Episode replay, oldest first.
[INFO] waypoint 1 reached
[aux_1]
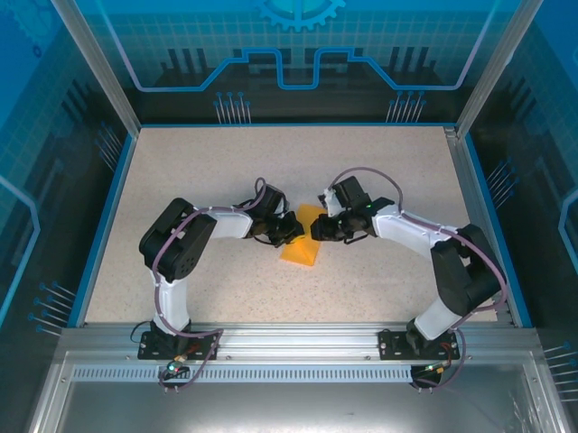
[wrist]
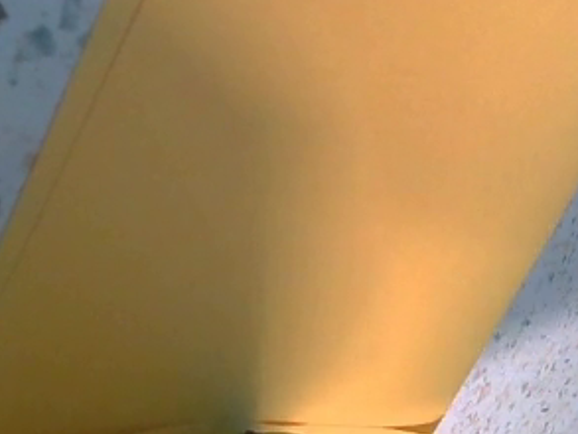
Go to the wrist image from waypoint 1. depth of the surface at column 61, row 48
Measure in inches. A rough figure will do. Roughly 2 inches.
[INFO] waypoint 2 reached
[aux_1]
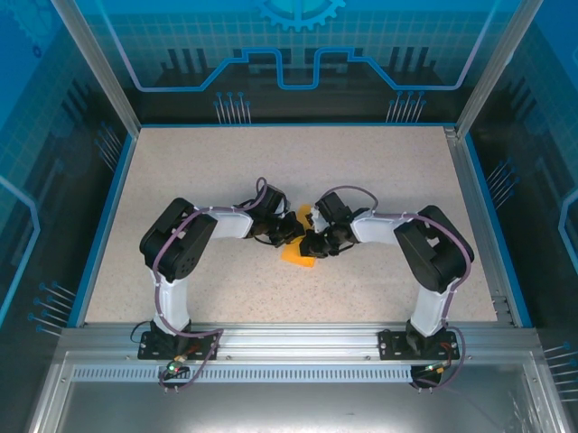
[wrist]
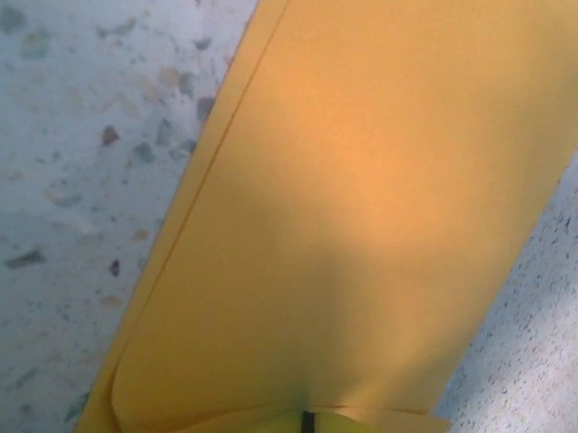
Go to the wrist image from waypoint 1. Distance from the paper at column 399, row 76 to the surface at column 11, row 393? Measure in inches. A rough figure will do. About 2 inches apart.
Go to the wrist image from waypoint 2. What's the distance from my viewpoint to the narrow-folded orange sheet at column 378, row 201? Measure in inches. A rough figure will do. 3 inches from the camera.
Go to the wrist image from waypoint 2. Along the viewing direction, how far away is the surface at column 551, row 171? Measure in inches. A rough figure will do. I'd estimate 5 inches.
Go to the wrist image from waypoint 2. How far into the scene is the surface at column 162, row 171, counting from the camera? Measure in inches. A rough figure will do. Roughly 2 inches from the viewpoint.
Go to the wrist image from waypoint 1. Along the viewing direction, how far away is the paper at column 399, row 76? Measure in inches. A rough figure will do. It's 3 inches away.
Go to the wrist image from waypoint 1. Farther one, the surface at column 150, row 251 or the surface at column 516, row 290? The surface at column 516, row 290 is deeper.
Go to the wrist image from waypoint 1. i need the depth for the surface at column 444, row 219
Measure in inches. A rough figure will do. 4 inches, roughly.
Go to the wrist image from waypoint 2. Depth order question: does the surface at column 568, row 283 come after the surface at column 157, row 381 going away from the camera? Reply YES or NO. YES
